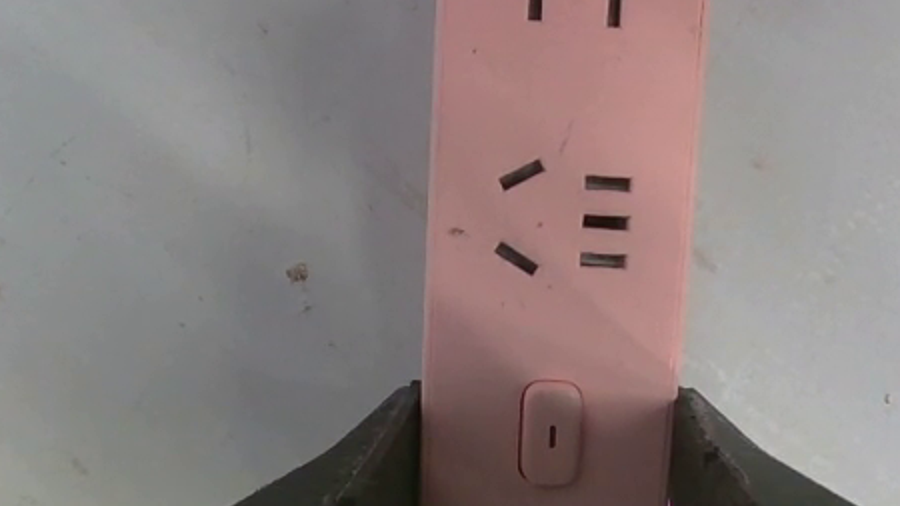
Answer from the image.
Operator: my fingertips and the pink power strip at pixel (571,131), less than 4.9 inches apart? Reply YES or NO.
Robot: YES.
